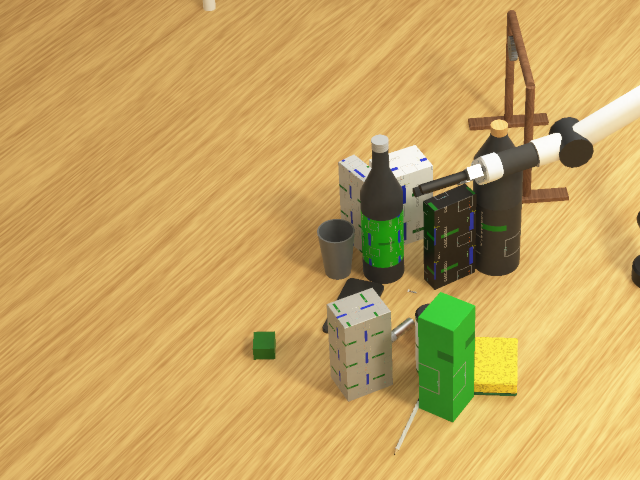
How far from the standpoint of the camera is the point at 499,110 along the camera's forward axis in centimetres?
352.9

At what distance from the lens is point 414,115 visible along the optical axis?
11.579 feet

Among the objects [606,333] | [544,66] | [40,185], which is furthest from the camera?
[544,66]

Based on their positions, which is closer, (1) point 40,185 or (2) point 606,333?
(2) point 606,333

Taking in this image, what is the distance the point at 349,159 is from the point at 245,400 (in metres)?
0.502

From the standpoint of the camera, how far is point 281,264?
10.480 feet

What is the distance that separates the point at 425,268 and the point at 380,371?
0.942 feet

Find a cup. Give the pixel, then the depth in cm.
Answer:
(336, 247), 309.2 cm

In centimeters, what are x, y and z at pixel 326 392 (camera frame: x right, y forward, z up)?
(1.1, 293.6, -26.0)

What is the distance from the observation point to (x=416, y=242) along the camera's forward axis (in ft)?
10.579

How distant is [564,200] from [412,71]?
52.8cm

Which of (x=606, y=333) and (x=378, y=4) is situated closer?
(x=606, y=333)

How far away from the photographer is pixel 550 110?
3.521m

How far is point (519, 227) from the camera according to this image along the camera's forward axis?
309.8 cm

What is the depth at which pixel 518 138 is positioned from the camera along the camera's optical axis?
11.332ft

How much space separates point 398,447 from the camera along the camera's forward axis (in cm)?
282.3

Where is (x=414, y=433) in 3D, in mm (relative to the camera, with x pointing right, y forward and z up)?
(157, 2854, -321)

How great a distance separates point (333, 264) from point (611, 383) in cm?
55.0
